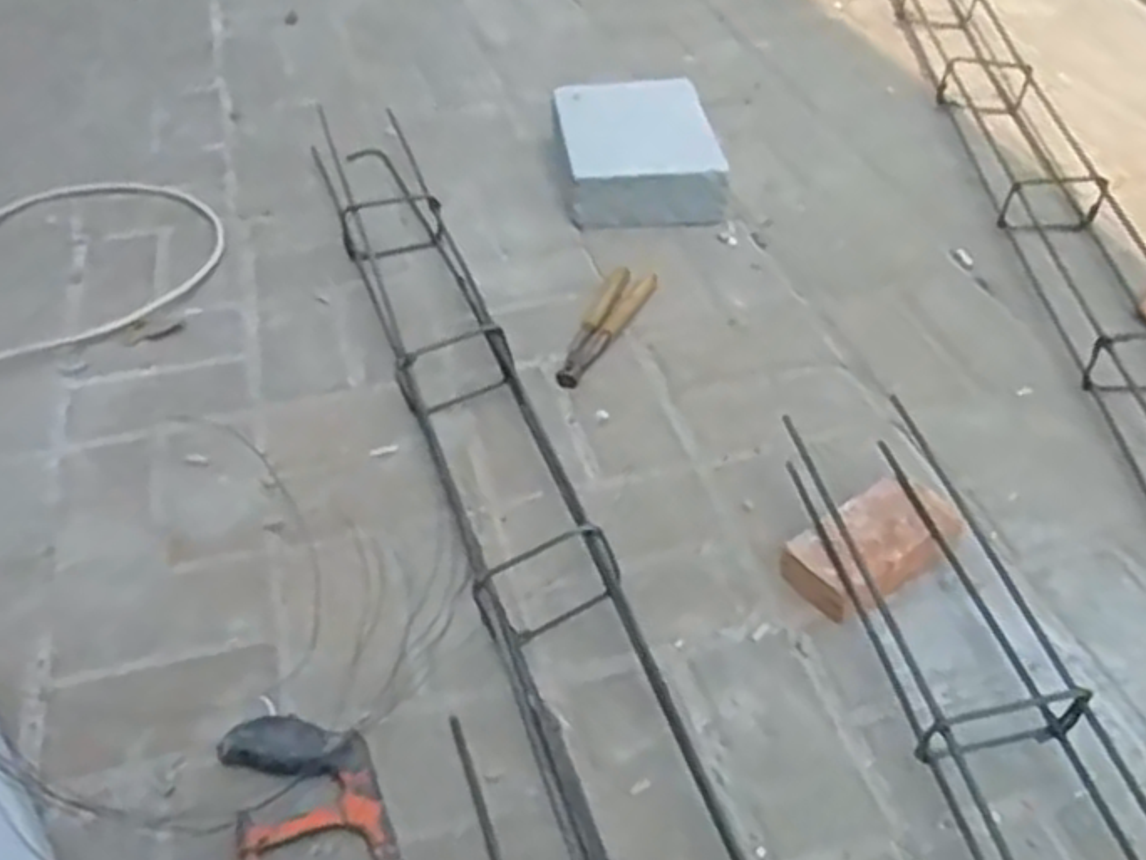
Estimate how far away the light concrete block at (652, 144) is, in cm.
141.5
